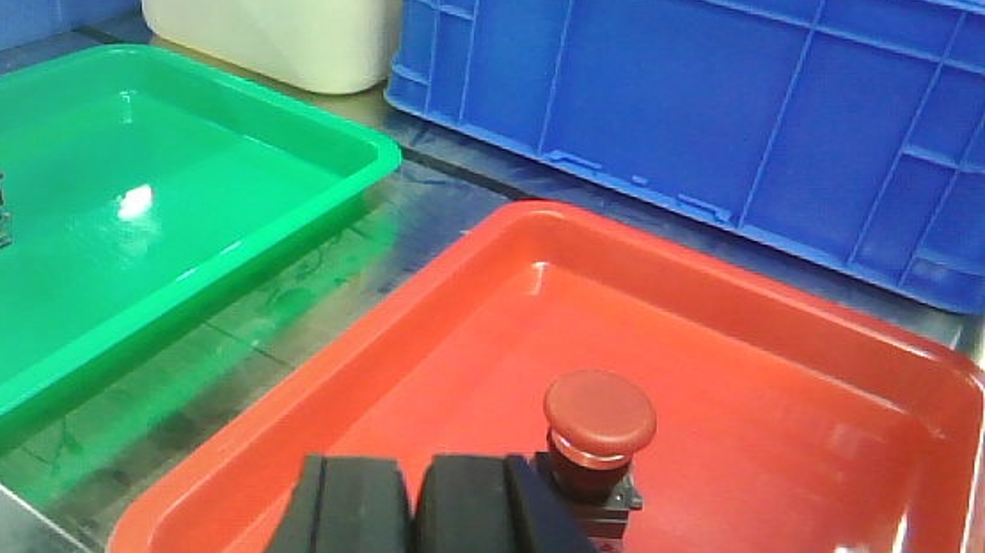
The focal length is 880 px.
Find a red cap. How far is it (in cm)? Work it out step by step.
Position in the image: (600, 417)
Opposite edges: (547, 420), (655, 420)
Apparent size = 655 - 547 = 108 px
Actual size ≈ 3.6 cm
Distance = focal length × actual size / apparent size = 880 × 3.6 / 108 = 29.3 cm
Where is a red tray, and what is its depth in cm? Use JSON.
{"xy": [810, 536], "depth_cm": 35.6}
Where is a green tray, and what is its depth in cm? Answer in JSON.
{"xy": [155, 169], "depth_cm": 55.3}
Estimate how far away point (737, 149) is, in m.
0.52
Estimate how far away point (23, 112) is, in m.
0.58
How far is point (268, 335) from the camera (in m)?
0.43
